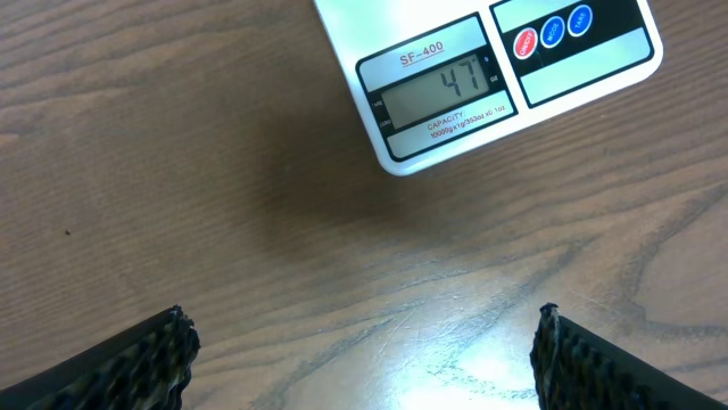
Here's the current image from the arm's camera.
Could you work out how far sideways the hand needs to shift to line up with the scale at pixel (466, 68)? 52 mm right
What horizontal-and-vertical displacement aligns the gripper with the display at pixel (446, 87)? 42 mm right; 44 mm up
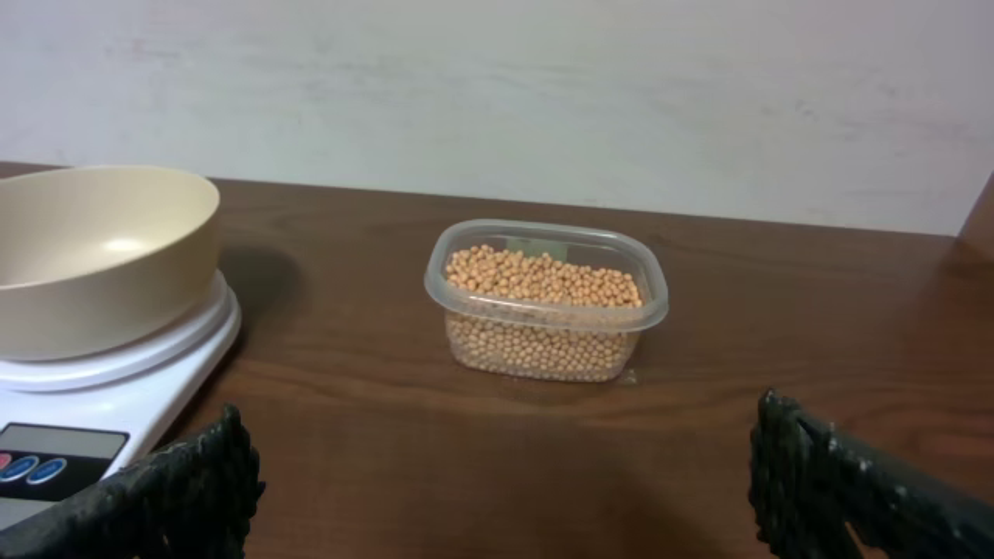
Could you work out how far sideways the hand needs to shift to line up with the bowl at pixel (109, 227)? 286 mm left
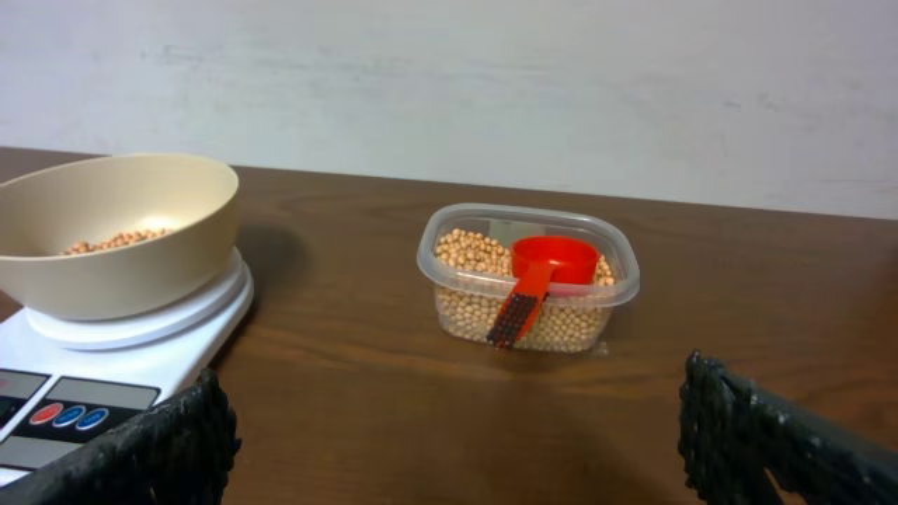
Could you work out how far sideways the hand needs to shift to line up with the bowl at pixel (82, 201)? 292 mm left
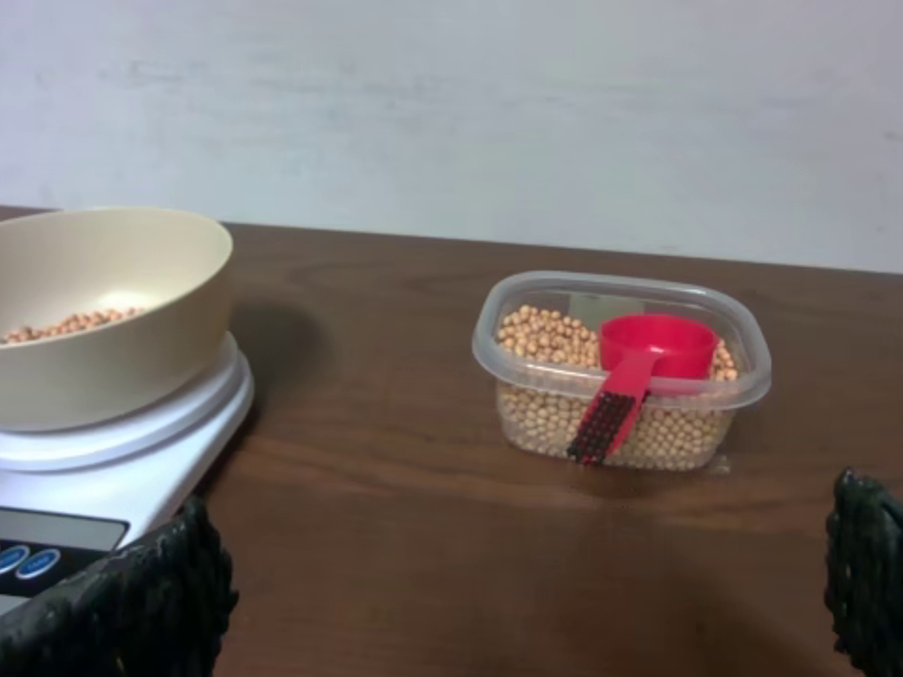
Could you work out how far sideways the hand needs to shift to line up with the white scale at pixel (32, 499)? 225 mm left
